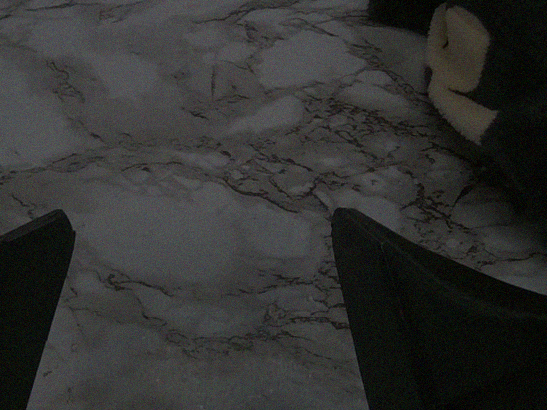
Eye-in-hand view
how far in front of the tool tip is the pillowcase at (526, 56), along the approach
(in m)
0.058m from the fingertips.

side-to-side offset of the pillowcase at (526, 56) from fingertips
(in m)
Close to 0.124m to the right.

